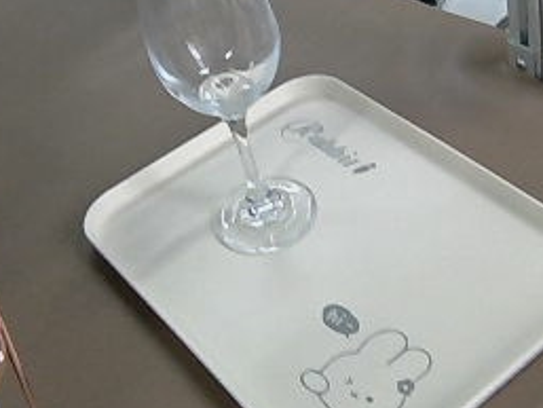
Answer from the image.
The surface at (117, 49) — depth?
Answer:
Its depth is about 36.6 inches.
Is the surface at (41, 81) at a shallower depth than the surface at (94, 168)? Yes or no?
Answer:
no
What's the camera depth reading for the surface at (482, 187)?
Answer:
Approximately 25.7 inches.
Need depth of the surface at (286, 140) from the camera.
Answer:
That's 29.5 inches.
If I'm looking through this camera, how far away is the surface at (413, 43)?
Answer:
Somewhere near 32.6 inches.
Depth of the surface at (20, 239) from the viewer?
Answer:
Around 28.5 inches.
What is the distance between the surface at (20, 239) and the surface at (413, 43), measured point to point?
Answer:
Best guess: 14.1 inches.
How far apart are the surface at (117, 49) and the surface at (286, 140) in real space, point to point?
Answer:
Around 10.1 inches.
